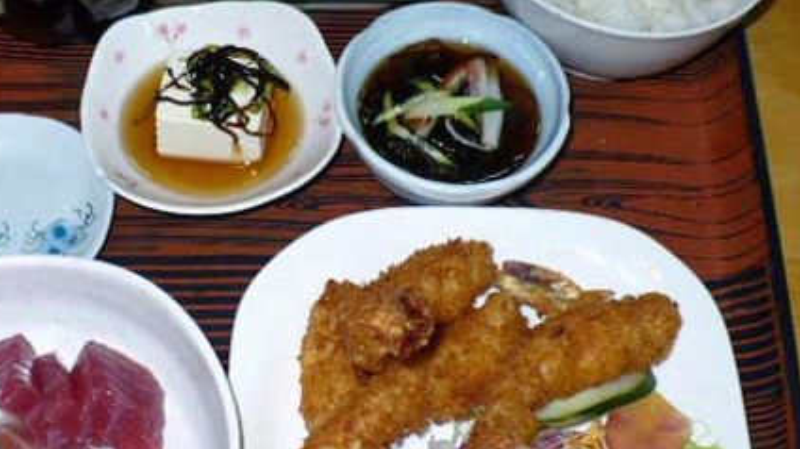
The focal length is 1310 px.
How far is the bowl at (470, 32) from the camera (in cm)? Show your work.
Endpoints: (336, 99), (570, 99)
Real size ≈ 10.9 cm
Size in pixels = 570 - 336 = 234 px
Depth = focal length * real size / size in pixels = 1310 * 10.9 / 234 = 61.0 cm
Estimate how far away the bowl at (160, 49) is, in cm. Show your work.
Endpoints: (79, 108), (337, 108)
Real size ≈ 12.1 cm
Size in pixels = 337 - 79 = 258 px
Depth = focal length * real size / size in pixels = 1310 * 12.1 / 258 = 61.4 cm
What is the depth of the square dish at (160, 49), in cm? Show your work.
Endpoints: (78, 111), (338, 113)
Real size ≈ 12.2 cm
Size in pixels = sqrt((338 - 78)^2 + (113 - 111)^2) = 260 px
Depth = focal length * real size / size in pixels = 1310 * 12.2 / 260 = 61.5 cm
